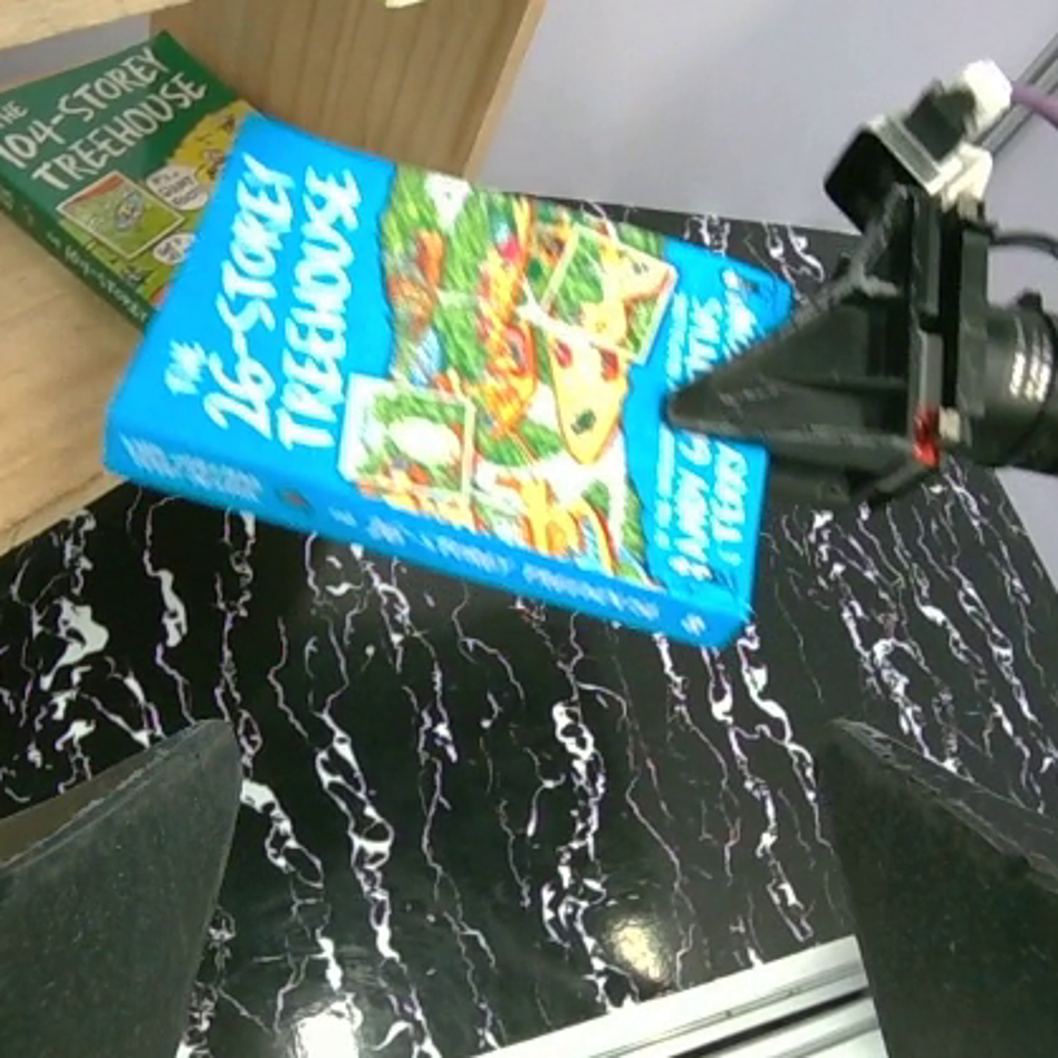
To push the green book off the nearer of the photo's left and right edges, which side of it do I poke, right or left? Right.
Would lifting the green book straight up in the picture leave it on the right side of the image? No.
